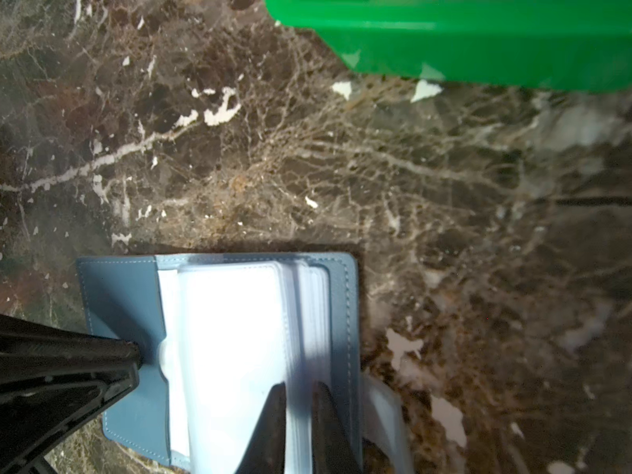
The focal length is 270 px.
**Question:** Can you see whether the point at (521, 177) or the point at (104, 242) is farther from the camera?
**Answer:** The point at (104, 242)

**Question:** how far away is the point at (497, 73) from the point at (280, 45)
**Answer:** 78 millimetres

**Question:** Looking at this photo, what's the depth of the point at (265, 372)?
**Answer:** 105 millimetres

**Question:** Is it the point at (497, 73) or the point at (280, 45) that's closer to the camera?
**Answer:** The point at (497, 73)

